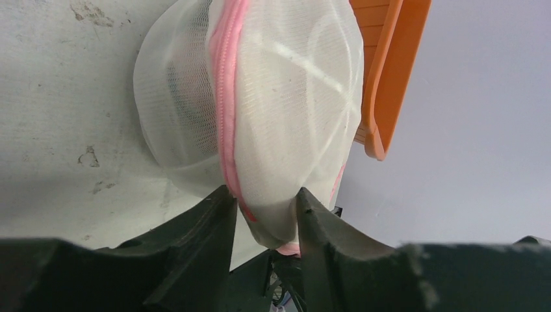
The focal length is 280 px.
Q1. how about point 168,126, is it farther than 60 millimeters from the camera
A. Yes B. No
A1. A.

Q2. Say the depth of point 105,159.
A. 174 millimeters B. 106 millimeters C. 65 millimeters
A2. A.

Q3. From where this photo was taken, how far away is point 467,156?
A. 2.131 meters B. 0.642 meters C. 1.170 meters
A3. B.

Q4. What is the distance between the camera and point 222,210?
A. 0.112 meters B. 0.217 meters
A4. A.

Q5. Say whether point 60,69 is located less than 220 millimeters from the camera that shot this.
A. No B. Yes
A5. B.

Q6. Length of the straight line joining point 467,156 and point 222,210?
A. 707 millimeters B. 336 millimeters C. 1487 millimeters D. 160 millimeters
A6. A.

